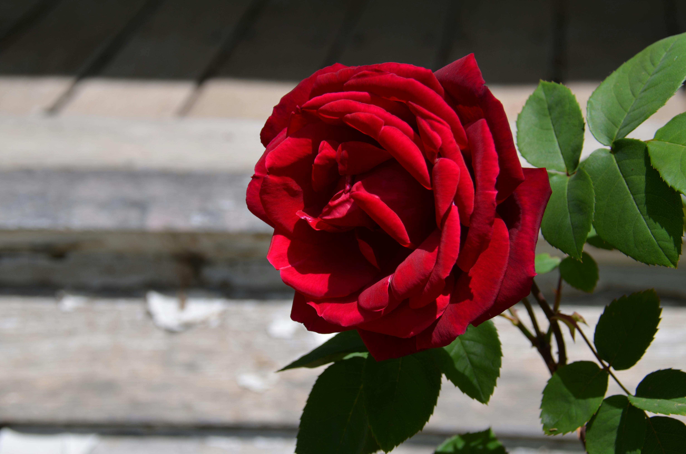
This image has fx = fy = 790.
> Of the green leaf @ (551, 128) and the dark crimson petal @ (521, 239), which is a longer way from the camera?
the green leaf
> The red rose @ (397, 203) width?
9.3 centimeters
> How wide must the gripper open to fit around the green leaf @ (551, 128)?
2.5 centimeters
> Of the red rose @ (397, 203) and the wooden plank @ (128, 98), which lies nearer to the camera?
the red rose
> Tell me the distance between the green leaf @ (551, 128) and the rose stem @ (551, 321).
7.4 centimeters
